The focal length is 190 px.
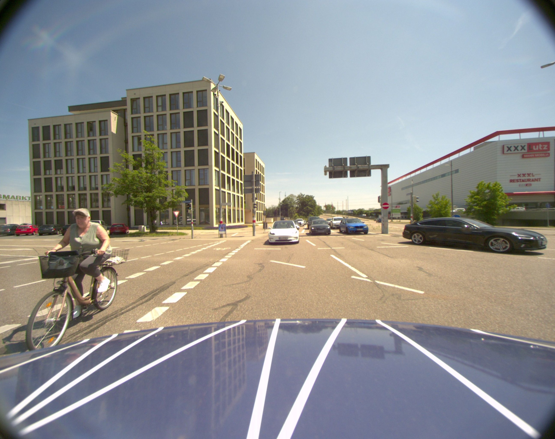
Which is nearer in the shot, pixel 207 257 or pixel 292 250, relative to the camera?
pixel 207 257

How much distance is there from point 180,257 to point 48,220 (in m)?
53.8

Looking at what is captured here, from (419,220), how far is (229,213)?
5457 centimetres

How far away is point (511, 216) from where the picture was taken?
32535 mm

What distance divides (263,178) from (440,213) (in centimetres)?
5413

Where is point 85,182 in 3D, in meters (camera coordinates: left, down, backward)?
(39.34, -7.97, -39.64)

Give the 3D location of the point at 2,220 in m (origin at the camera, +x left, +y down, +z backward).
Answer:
(69.23, -0.34, -48.78)

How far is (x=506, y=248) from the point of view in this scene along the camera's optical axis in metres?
7.28

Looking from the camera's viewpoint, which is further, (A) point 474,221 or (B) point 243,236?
(A) point 474,221

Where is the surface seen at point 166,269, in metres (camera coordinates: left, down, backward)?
(3.88, 1.65, -6.77)

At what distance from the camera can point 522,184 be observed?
65851 mm

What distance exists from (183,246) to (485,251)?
1543cm

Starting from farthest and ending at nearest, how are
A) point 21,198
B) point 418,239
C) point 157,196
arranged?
point 21,198 → point 157,196 → point 418,239

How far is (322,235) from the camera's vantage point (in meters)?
17.5

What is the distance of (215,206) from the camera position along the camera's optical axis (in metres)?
35.2

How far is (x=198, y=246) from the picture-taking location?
12909 mm

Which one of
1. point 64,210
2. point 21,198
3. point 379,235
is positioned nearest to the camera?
point 379,235

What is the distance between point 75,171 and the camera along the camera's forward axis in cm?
3903

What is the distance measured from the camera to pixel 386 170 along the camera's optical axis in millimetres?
16199

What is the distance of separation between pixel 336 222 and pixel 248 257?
63.8 feet

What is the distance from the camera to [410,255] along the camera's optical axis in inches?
315

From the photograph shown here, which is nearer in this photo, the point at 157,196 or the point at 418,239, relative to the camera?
the point at 418,239

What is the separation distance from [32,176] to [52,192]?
6.02 metres
